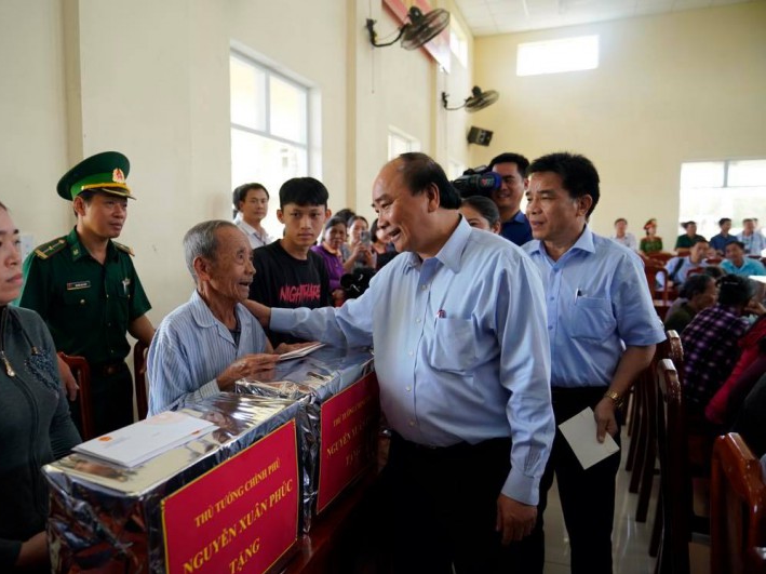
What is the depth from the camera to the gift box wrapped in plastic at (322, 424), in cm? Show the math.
Edges: (239, 382), (308, 529)
True span parallel to the image plane ≈ 31.8 cm
Span in the image = √((308 − 239)² + (529 − 382)²) = 162 px
Focal length ≈ 530 px
Depth = focal length × true span ÷ span in the image = 530 × 31.8 ÷ 162 = 104.0 cm
